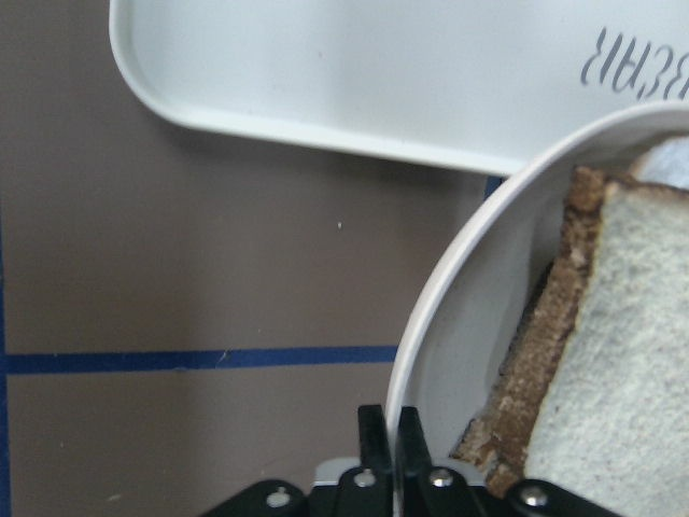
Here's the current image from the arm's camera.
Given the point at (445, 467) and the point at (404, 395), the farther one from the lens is the point at (404, 395).
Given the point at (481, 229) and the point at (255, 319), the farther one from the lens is the point at (255, 319).
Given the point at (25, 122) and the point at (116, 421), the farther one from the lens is the point at (116, 421).
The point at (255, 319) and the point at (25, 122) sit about 13.5 centimeters from each other.
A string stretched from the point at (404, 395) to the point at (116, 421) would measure 16.8 centimeters.
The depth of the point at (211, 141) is 23.3 centimeters.
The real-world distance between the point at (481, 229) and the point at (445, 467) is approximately 6.6 centimeters.
